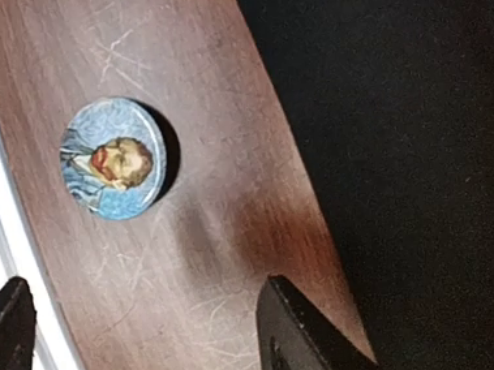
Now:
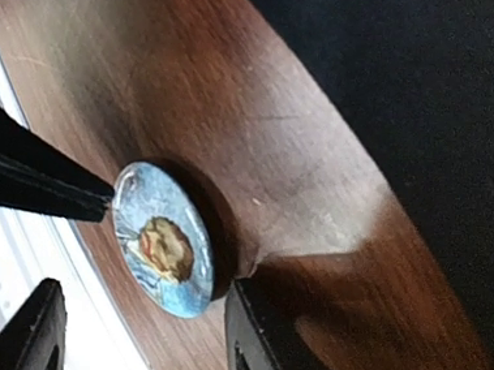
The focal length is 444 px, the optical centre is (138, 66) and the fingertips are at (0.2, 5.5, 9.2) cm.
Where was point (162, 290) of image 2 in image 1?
[102, 196]
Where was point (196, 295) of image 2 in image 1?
[141, 198]
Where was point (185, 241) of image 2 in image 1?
[148, 156]
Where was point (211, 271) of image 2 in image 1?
[163, 179]
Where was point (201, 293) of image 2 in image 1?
[147, 197]
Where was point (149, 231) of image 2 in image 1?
[109, 148]
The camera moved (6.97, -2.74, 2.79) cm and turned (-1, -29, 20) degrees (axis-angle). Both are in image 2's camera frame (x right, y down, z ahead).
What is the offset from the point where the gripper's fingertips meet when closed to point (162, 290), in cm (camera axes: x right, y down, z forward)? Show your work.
Match in image 1: (102, 196)
Lens distortion: significant, but it mostly cancels in the depth
Without the rotation = (102, 196) rotated by (1, 29, -20) degrees = (388, 165)
Disparity in x = 388 - 162 = 226 px
Pixels from centre = 388 - 138 = 250 px
Depth = (focal length * move right - pixels from centre * move ahead) / disparity = (444 * 6.97 - 250 * 2.79) / 226 = (3094.68 - 697.5) / 226 = 2397.18 / 226 = 10.6 cm
Right of the camera ~ 0.6 cm
Down from the camera ~ 5.9 cm
From the fingertips = (right, down, depth) - fingertips = (0.6, 5.9, 10.6) - (0.2, 5.5, 9.2) = (0.4, 0.4, 1.4) cm
Between the fingers? maybe
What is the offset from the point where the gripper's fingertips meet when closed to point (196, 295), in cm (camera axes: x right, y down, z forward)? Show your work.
Match in image 1: (141, 198)
Lens distortion: significant, but it mostly cancels in the depth
Without the rotation = (141, 198) rotated by (1, 29, -20) degrees = (438, 157)
Disparity in x = 438 - 196 = 242 px
Pixels from centre = 438 - 138 = 300 px
Depth = (focal length * move right - pixels from centre * move ahead) / disparity = (444 * 6.97 - 300 * 2.79) / 242 = (3094.68 - 837) / 242 = 2257.68 / 242 = 9.3 cm
Right of the camera ~ 1.3 cm
Down from the camera ~ 5.3 cm
From the fingertips = (right, down, depth) - fingertips = (1.3, 5.3, 9.3) - (0.2, 5.5, 9.2) = (1.1, -0.2, 0.1) cm
Between the fingers? yes
